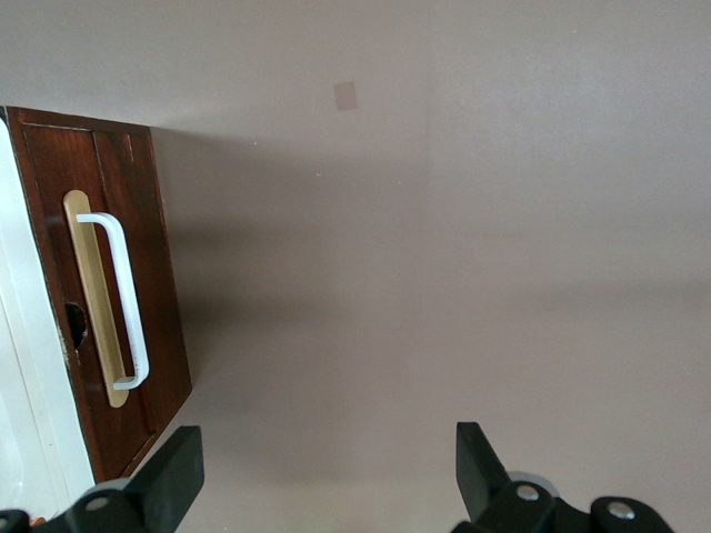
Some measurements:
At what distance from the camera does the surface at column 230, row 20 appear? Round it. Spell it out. forty-six centimetres
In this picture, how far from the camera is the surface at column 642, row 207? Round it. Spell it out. fifty-one centimetres
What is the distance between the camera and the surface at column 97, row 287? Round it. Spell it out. thirty-nine centimetres
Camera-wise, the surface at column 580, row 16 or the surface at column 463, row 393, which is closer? the surface at column 580, row 16
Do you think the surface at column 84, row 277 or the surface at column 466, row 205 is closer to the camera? the surface at column 84, row 277
